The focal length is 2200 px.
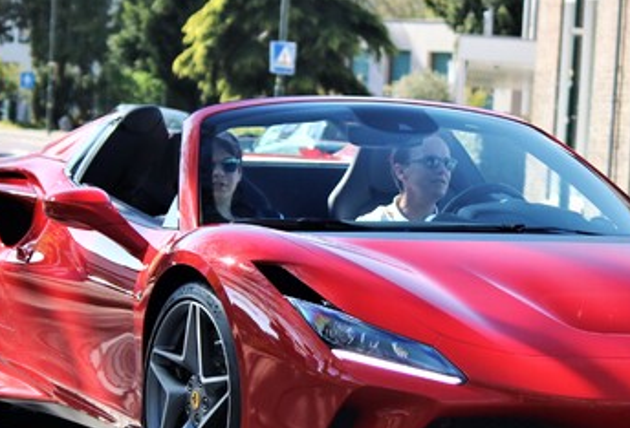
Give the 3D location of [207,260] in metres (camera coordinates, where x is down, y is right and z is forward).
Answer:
(0.14, -0.32, 6.67)

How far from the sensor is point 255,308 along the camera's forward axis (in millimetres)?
6359

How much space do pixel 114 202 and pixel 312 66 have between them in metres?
59.4

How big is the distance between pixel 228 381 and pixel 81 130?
247 cm

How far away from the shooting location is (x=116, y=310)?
7.42 m

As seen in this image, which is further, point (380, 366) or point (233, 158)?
point (233, 158)

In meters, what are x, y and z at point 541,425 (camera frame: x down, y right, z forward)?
(0.58, 0.62, 6.00)

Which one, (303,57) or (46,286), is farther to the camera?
(303,57)

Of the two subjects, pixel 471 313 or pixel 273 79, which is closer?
pixel 471 313

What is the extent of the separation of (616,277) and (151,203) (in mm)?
1988

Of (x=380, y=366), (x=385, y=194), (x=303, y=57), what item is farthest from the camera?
(x=303, y=57)

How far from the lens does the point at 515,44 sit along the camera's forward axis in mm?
48972

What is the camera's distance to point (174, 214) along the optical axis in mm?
7425

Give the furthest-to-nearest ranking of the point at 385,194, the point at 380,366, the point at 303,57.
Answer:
the point at 303,57
the point at 385,194
the point at 380,366

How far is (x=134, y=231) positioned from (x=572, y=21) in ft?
121

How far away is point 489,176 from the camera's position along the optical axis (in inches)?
292

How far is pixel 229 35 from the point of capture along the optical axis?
68702 millimetres

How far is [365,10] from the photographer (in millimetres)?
68863

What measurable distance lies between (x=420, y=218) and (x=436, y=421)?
1.36 metres

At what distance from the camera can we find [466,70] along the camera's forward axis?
51939mm

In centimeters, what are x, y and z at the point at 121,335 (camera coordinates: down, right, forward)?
(41, -64, 737)

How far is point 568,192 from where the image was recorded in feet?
24.8

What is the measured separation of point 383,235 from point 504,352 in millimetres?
955
